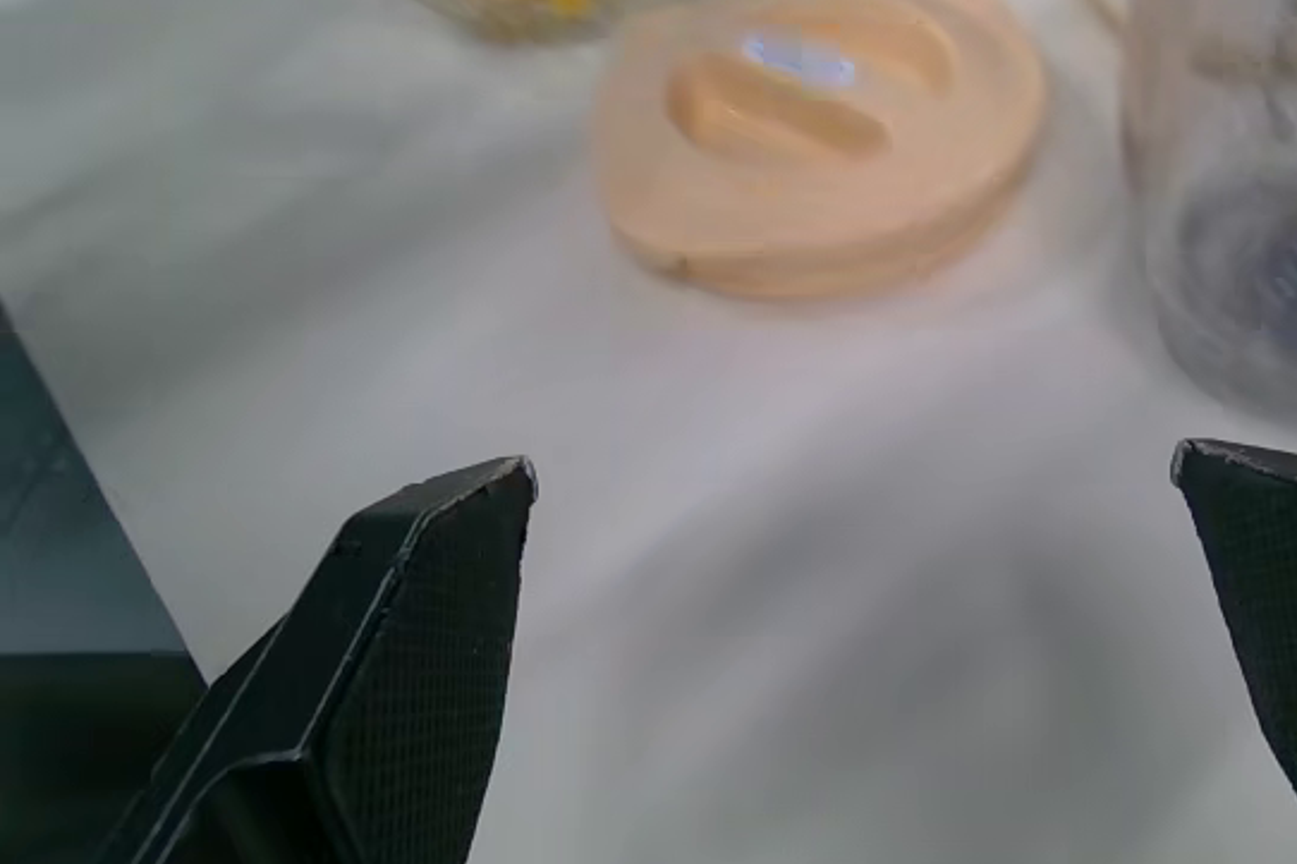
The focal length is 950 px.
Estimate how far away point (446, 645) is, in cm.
7.6
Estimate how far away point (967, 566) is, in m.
0.190
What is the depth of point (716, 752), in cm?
17.7
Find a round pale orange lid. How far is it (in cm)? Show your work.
Location: (819, 135)
Edges: (596, 158), (1044, 114)
Size in pixels = √((1044 − 596)² + (158 − 114)²) = 450 px
Real size ≈ 12.5 cm
Depth = focal length × real size ÷ size in pixels = 950 × 12.5 ÷ 450 = 26.4 cm
